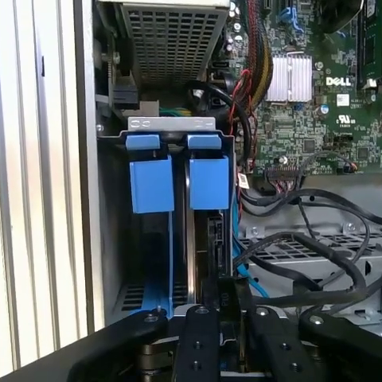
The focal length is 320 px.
| distance from the upright flat disk located at column 208, row 187 to pixel column 5, row 305 (centimetres) | 25.8 |
| pixel column 40, row 264 depth estimate (centimetres) | 30.7 |
| viewer distance to the upright flat disk located at column 208, row 187 (centimetres) | 16.2 |
